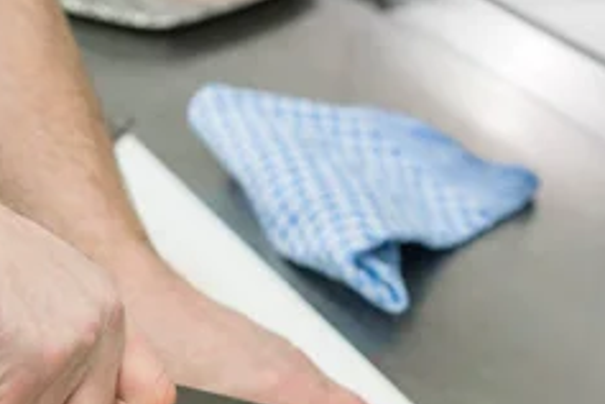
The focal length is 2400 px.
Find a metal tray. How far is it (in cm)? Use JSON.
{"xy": [162, 3], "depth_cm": 168.5}
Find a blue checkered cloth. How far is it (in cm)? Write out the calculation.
Position in the image: (353, 185)
Edge pixels: (190, 124), (496, 223)
Span in the image = √((496 - 190)² + (223 - 124)²) = 322 px
True span ≈ 19.0 cm
Depth = focal length · true span / span in the image = 2400 · 19.0 / 322 = 141.6 cm
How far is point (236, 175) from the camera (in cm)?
143.8
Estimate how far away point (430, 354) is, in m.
1.311
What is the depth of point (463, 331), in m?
1.331
